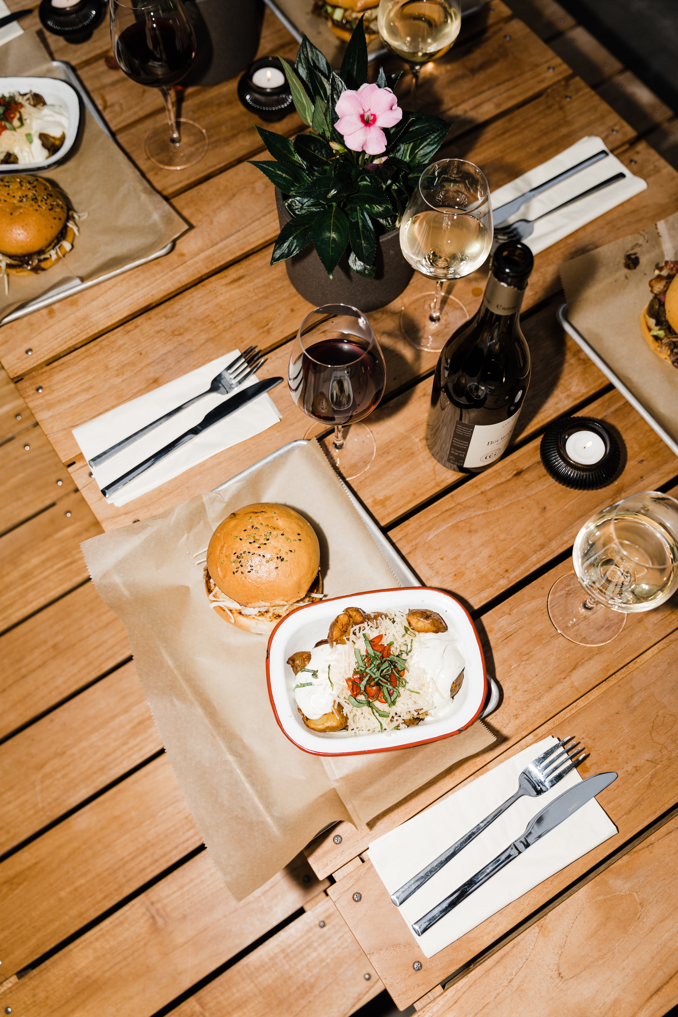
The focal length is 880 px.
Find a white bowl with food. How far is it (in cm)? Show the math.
Position in the image: (376, 672)
Edge pixels: (268, 685), (482, 658)
Size in pixels = √((482 - 268)² + (685 - 658)²) = 216 px
Real size ≈ 17.5 cm
Depth = focal length × real size / size in pixels = 880 × 17.5 / 216 = 71.3 cm
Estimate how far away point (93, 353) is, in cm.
89.7
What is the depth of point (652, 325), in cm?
86.0
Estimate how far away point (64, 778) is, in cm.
107.5
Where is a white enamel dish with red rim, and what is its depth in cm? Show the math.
Position in the image: (317, 628)
Edge pixels: (266, 679), (484, 661)
Size in pixels = √((484 - 266)² + (679 - 661)²) = 219 px
Real size ≈ 17.6 cm
Depth = focal length × real size / size in pixels = 880 × 17.6 / 219 = 70.7 cm
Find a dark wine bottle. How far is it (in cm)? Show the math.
Position in the image: (483, 372)
Edge pixels: (456, 470), (517, 244)
Size in pixels = √((517 - 456)² + (470 - 244)²) = 234 px
Real size ≈ 20.2 cm
Depth = focal length × real size / size in pixels = 880 × 20.2 / 234 = 76.0 cm
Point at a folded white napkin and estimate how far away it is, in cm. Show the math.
Position in the image: (483, 848)
Edge pixels: (389, 893), (595, 799)
Size in pixels = √((595 - 389)² + (893 - 799)²) = 226 px
Real size ≈ 18.7 cm
Depth = focal length × real size / size in pixels = 880 × 18.7 / 226 = 72.8 cm
